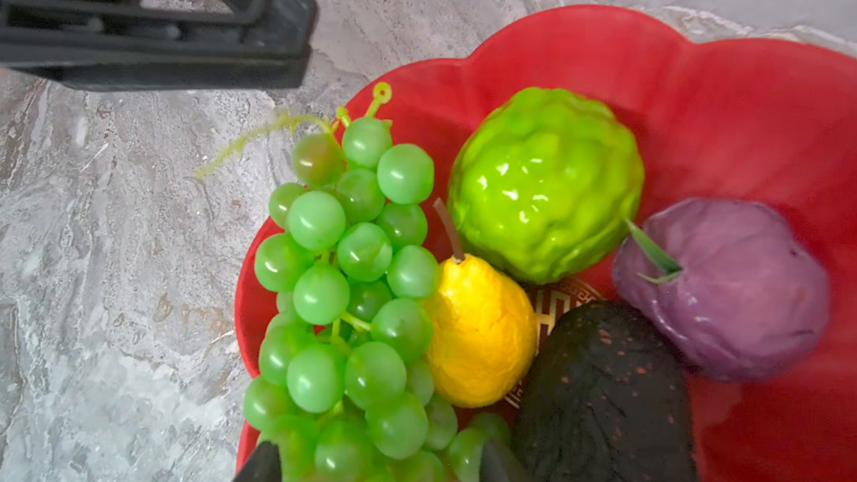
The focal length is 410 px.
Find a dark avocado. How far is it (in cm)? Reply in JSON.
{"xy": [610, 440], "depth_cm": 11.7}
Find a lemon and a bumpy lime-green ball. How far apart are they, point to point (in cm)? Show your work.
Lemon: at (481, 332), depth ≈ 13.8 cm
Bumpy lime-green ball: at (545, 183), depth ≈ 13.2 cm
Offset across the image ≈ 5.0 cm
Depth offset = 13.8 - 13.2 = 0.6 cm
Straight-line distance = sqrt(offset across the image^2 + depth offset^2) = sqrt(5.0^2 + 0.6^2) = 5.0 cm
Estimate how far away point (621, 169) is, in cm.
13.6
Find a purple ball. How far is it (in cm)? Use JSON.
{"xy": [731, 288], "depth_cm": 12.0}
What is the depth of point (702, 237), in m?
0.13
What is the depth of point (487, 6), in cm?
26.4
